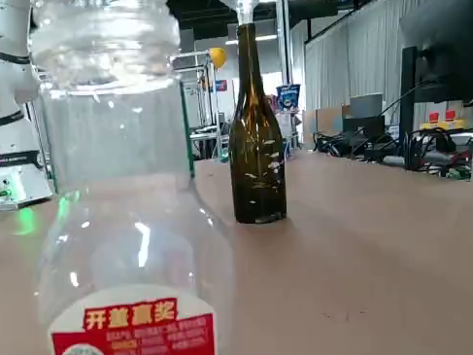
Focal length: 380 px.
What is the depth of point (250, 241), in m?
0.51
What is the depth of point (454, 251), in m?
0.40
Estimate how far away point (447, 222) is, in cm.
48.8
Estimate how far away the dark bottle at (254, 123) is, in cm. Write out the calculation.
Physical span ≈ 29.0 cm
Opposite edges: (248, 24), (261, 222)
Span in the image = √((261 − 248)² + (222 − 24)²) = 198 px
Depth = focal length × physical span ÷ span in the image = 380 × 29.0 ÷ 198 = 55.7 cm
